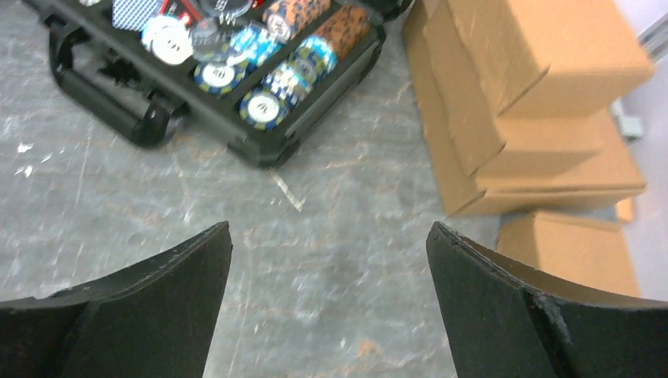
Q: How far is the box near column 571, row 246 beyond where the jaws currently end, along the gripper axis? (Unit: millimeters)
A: 68
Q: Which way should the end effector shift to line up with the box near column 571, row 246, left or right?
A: right
